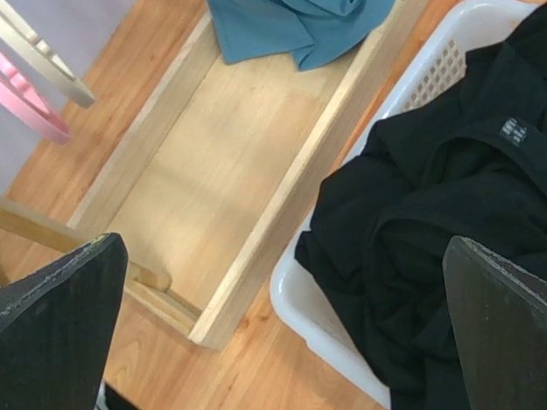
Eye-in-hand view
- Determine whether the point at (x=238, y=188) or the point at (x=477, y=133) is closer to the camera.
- Of the point at (x=238, y=188) and the point at (x=477, y=133), nearest the camera position is the point at (x=477, y=133).
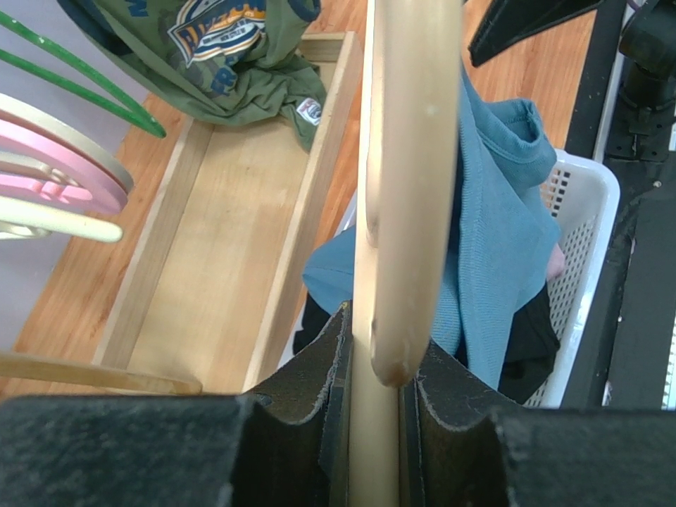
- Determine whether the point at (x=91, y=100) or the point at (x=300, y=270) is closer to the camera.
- Of the point at (x=91, y=100) and the point at (x=300, y=270), nearest the camera position is the point at (x=300, y=270).
